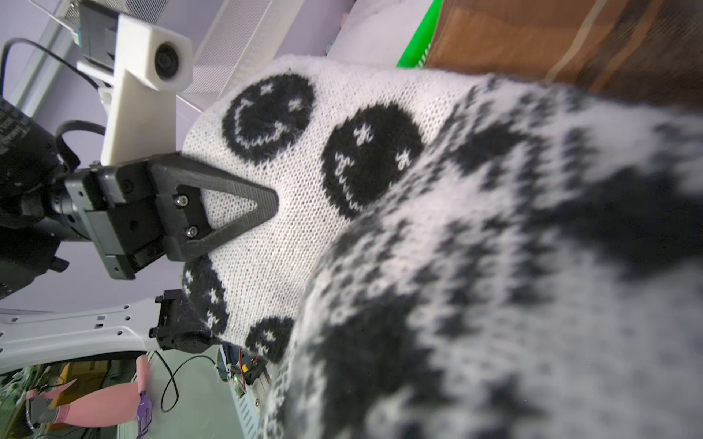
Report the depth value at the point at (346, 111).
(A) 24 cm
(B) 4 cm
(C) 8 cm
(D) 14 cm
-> D
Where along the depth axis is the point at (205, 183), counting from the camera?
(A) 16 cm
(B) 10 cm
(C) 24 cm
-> A
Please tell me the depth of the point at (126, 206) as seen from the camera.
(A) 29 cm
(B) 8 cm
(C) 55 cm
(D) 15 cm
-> D
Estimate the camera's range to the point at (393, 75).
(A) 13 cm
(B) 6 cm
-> A
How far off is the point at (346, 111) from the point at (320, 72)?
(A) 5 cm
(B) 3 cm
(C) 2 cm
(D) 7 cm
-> B
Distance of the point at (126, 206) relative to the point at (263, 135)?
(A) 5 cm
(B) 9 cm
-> B
